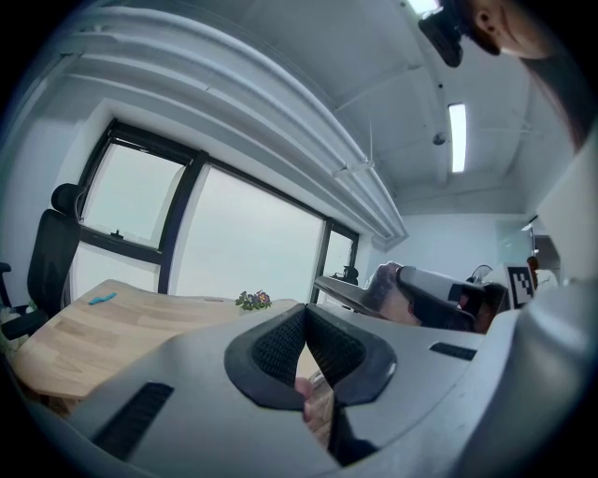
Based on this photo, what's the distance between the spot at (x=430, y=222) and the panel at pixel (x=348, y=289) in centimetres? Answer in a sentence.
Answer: The distance is about 338cm.
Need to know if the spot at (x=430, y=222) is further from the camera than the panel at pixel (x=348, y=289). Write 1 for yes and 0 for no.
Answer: 1
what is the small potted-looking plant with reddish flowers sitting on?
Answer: the wooden table
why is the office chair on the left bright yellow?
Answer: it isn't yellow, the chair on the left is black.
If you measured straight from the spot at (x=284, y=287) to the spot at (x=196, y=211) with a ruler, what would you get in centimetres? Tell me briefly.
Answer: Just about 120cm.
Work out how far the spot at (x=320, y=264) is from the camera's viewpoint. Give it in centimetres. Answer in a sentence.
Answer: The camera is 186cm from the spot at (x=320, y=264).
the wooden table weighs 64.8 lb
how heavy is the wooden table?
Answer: the wooden table weighs 64.8 lb.
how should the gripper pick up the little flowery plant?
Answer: grip it gently and low down so the leaves and flowers don't get crushed.
